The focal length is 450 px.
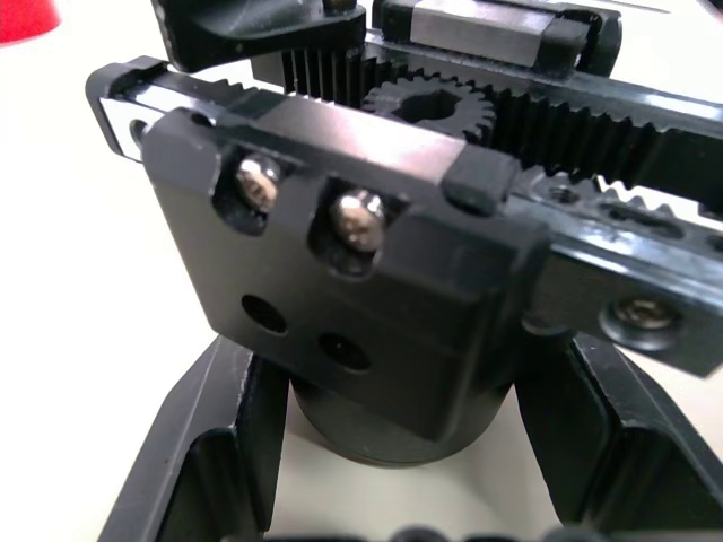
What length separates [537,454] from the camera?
73 millimetres

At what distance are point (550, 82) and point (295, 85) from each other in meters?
0.04

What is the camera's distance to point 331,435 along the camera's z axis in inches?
3.08

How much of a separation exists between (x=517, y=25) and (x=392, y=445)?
6.6 cm

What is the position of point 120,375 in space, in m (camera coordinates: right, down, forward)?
(-0.051, 0.022, 0.095)

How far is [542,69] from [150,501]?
0.07 m

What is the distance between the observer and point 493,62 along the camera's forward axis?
0.198 ft

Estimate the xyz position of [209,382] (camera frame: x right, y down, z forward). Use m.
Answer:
(-0.021, 0.016, 0.064)

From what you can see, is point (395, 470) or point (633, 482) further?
point (395, 470)

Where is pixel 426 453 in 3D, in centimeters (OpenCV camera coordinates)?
(1.2, 3.1, 7.6)

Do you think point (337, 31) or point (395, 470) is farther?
point (395, 470)

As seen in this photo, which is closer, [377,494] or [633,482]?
[633,482]

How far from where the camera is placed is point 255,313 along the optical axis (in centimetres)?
5.4

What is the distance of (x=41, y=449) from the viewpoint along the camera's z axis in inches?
3.32

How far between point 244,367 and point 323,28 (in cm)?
5.0

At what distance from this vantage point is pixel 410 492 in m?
0.08

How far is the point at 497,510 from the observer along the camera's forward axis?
0.08 meters

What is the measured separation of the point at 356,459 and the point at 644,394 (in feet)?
0.17

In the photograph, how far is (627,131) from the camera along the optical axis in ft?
0.17

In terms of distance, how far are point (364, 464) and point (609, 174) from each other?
66 mm

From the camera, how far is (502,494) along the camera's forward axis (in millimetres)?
81
